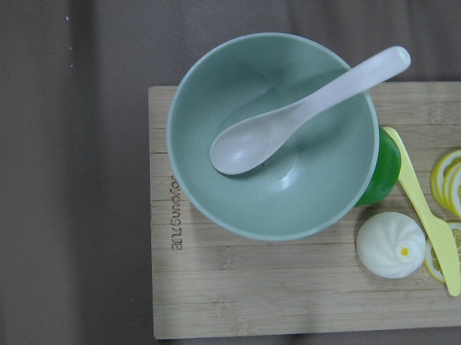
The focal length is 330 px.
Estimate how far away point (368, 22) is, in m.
0.331
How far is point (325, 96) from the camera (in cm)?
22.2
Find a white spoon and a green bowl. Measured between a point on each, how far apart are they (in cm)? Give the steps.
White spoon: pixel (253, 139), depth ~ 25.3 cm
Green bowl: pixel (292, 197), depth ~ 24.9 cm
Difference across the image ~ 5.2 cm
Depth difference = 25.3 - 24.9 = 0.4 cm
Straight-line distance = sqrt(difference across the image**2 + depth difference**2) = sqrt(5.2**2 + 0.4**2) = 5.2 cm
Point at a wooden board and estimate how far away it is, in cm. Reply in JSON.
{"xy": [225, 284], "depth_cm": 31.8}
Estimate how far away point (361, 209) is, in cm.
32.4
